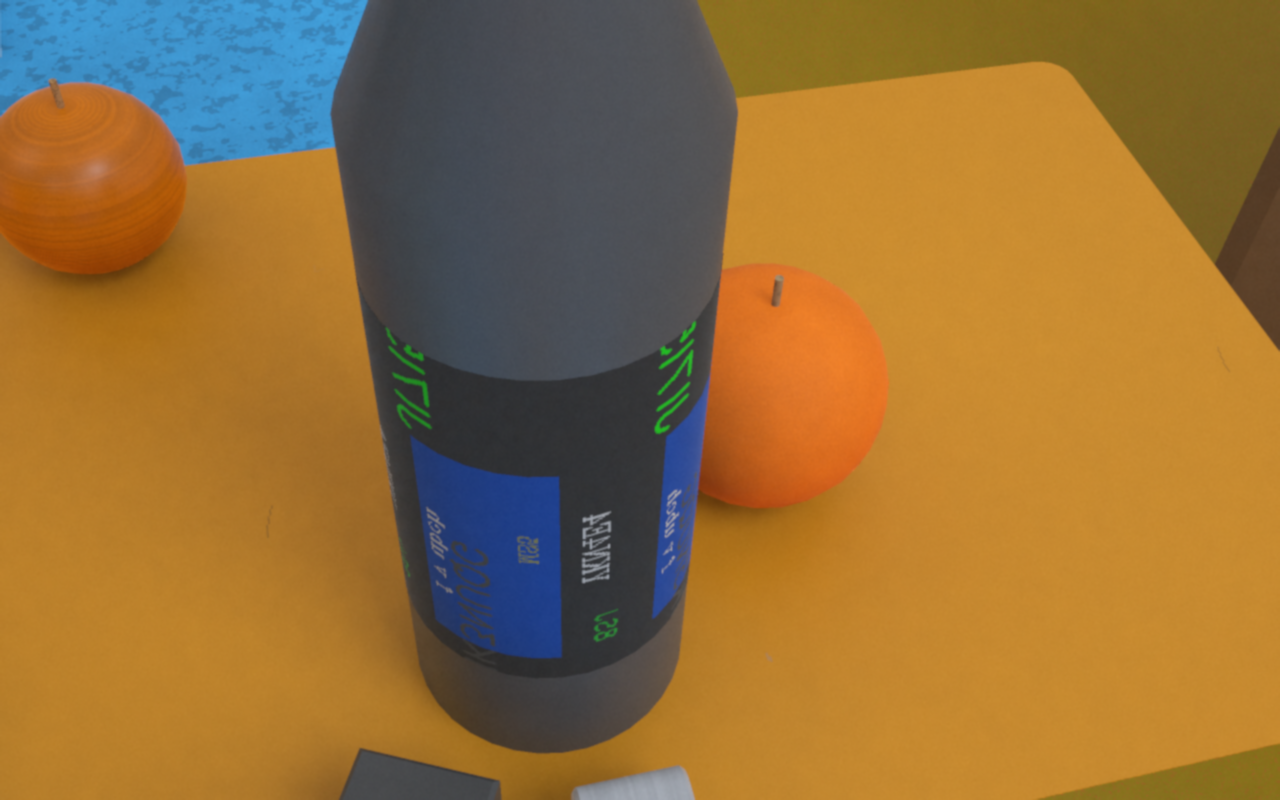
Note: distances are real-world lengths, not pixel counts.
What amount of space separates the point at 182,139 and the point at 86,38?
8.5 cm

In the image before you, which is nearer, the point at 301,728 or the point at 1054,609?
the point at 301,728

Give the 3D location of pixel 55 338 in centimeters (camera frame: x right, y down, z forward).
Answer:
(-19.8, -2.1, 46.9)

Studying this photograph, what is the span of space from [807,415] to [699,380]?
0.098 meters

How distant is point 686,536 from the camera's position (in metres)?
0.339

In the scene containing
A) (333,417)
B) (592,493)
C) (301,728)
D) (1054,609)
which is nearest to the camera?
(592,493)

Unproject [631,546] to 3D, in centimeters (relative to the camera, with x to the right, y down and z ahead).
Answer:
(-0.2, 3.3, 31.3)

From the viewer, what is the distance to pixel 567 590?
31.6cm

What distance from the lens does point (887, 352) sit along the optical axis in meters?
0.478

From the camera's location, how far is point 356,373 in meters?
0.463

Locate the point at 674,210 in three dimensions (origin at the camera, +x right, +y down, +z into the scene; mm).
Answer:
(6, -33, 243)

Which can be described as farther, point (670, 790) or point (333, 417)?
point (333, 417)

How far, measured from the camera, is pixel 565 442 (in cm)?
27.6

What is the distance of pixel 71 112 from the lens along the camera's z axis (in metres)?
0.452

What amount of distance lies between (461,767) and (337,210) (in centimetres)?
23.3

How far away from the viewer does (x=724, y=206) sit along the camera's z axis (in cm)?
26.5

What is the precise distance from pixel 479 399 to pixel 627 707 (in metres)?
0.134

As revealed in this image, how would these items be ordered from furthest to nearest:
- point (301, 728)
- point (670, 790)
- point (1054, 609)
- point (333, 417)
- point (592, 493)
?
point (333, 417), point (1054, 609), point (301, 728), point (670, 790), point (592, 493)

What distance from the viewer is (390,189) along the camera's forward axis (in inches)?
9.41

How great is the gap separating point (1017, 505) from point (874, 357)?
0.078 m

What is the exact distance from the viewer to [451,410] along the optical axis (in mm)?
274

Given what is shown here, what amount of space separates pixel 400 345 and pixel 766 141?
31.5 centimetres
